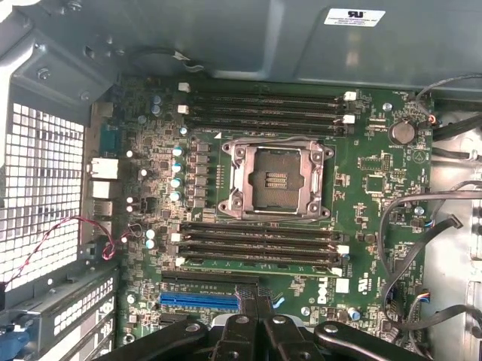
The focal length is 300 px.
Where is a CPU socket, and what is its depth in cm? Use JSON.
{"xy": [276, 173], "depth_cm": 27.5}
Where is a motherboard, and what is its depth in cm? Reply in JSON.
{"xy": [260, 186], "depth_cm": 27.5}
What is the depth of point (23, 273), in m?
0.18
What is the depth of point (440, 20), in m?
0.17
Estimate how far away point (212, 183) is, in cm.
27.9
